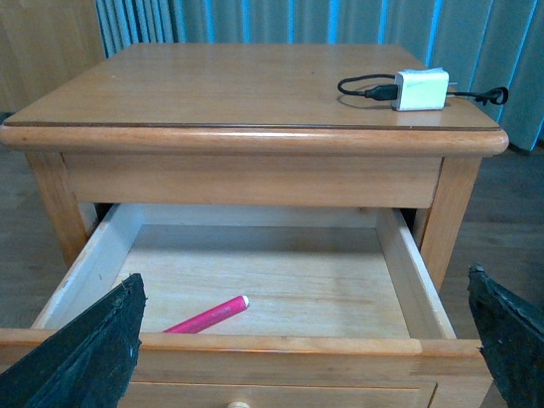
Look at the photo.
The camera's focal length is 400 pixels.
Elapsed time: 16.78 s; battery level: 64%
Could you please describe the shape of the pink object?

It is a slim, straight cylinder.

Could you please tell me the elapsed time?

16.78 s

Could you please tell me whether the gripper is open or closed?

It is open.

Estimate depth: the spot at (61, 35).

~140 centimetres

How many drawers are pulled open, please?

Just one.

